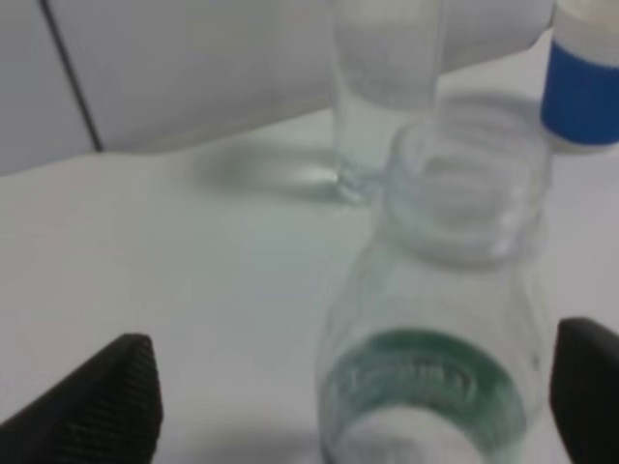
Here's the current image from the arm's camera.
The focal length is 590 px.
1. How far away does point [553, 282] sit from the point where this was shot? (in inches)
12 inches
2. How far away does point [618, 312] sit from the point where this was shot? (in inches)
11 inches
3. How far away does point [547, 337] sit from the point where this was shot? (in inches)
11 inches
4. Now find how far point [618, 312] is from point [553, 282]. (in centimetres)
3 centimetres
